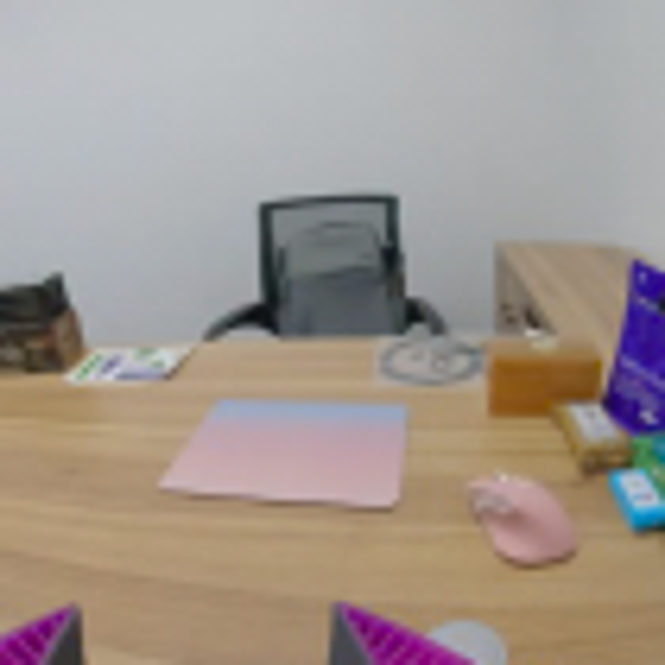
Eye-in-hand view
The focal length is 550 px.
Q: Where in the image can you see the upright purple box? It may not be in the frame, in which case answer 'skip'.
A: column 655, row 332
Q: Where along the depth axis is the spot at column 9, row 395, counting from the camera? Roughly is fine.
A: 82 cm
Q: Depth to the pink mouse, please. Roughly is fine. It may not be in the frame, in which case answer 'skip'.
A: 44 cm
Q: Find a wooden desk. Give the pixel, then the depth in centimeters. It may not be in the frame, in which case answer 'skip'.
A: column 53, row 547, 47 cm
